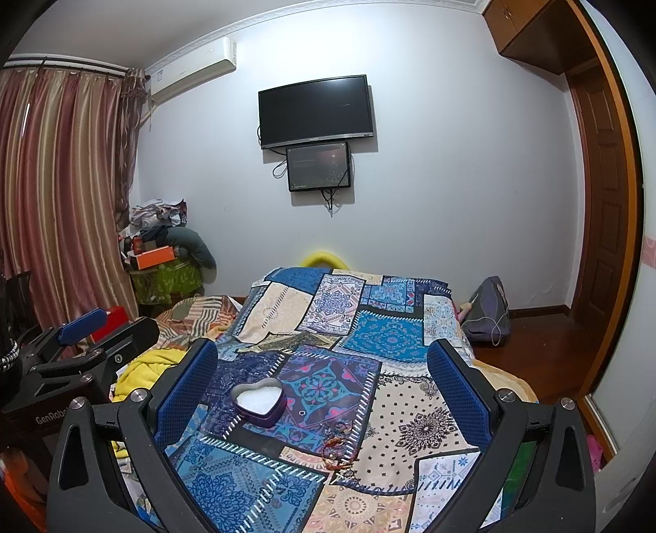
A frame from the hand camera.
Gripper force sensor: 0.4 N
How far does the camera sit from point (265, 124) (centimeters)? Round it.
142 cm.
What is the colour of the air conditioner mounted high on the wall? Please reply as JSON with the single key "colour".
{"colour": "white"}
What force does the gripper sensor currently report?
0.4 N
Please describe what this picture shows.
The picture shows a bedroom with a patchwork-covered bed, striped curtains and a wall-mounted screen, viewed past black gripper jaws.
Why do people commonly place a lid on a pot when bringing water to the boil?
A lid traps heat, so the water boils sooner.
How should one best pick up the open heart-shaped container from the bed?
Gently grip its opposite outer sides.
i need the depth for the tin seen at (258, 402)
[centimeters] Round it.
39 cm.
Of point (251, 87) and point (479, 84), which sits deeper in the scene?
Point (251, 87).
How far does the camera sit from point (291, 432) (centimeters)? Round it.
35 cm.
